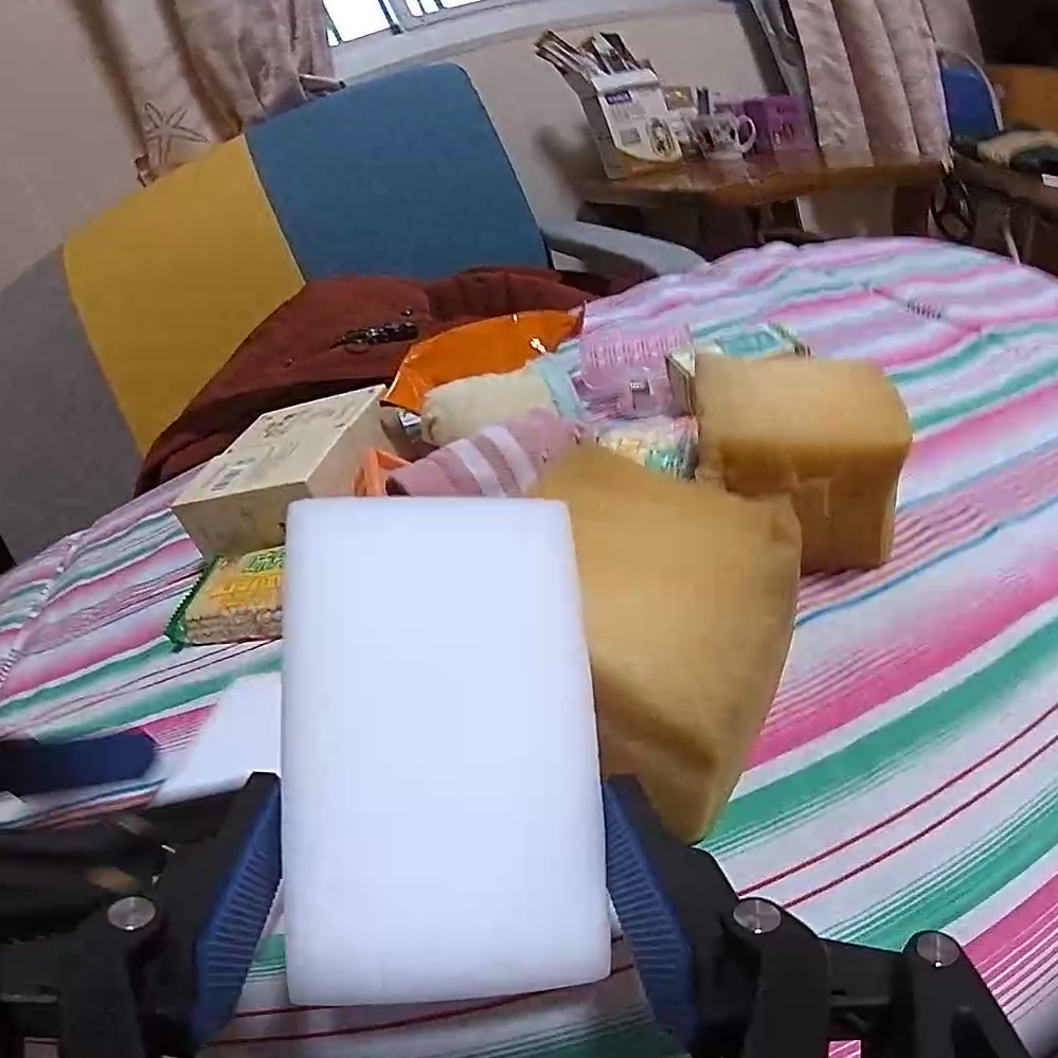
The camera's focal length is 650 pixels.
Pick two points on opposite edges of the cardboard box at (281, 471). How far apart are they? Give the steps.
True size ≈ 12.8 cm
Endpoints: (191, 539), (379, 400)
Apparent size = √((379 − 191)² + (539 − 400)²) = 234 px
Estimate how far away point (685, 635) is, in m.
0.140
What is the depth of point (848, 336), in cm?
31.4
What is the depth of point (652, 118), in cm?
91.9
